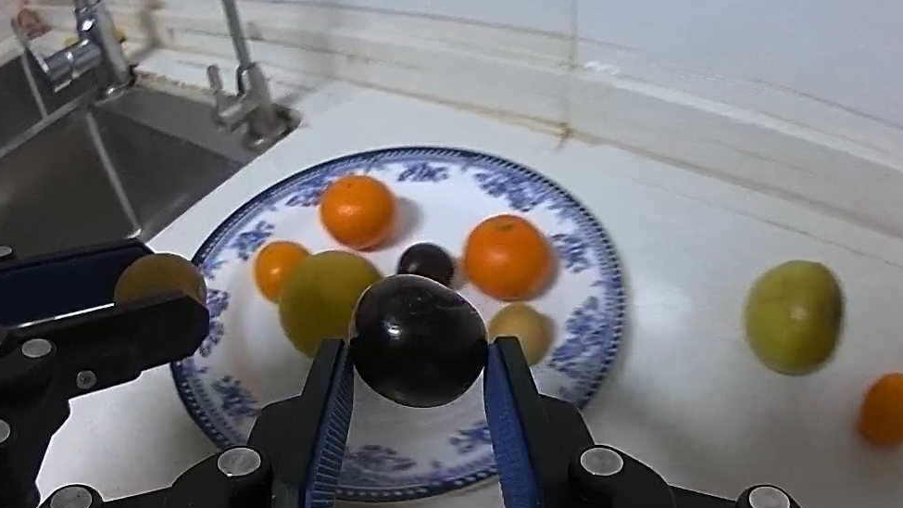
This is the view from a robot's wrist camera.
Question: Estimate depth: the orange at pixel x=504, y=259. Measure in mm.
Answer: Approximately 251 mm.

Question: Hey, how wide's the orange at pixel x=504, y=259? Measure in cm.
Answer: Just about 4.1 cm.

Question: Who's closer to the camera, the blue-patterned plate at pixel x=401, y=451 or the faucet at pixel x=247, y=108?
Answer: the blue-patterned plate

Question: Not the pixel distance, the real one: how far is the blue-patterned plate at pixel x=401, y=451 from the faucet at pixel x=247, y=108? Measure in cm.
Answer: Looks like 29.5 cm.

